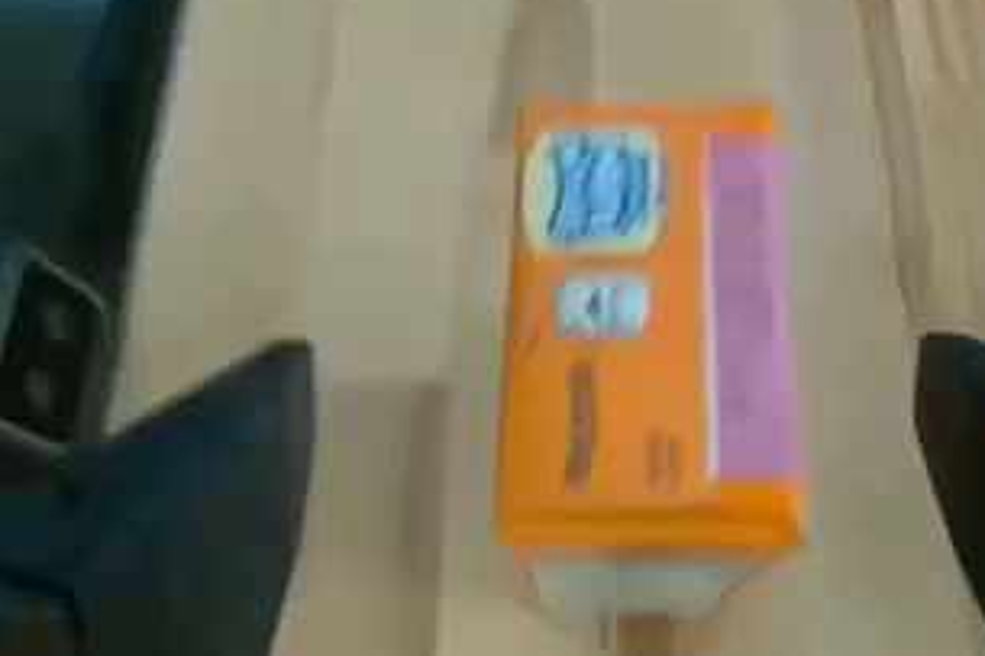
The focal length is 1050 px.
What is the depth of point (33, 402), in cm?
24.7
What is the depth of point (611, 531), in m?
0.142
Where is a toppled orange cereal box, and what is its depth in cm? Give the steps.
Pixel: (647, 395)
Opposite edges: (505, 361), (789, 361)
Size in the image = 789 - 505 = 284 px
True size ~ 4.0 cm
Distance from the camera = focal length * true size / size in the image = 1050 * 4.0 / 284 = 14.8 cm
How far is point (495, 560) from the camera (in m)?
0.258
